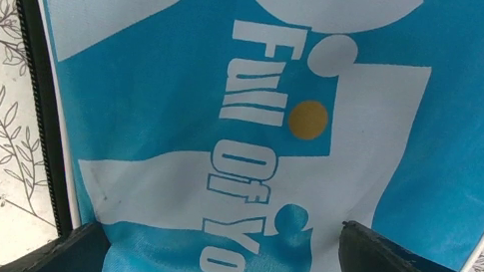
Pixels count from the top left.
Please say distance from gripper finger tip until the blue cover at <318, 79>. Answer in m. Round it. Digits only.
0.06

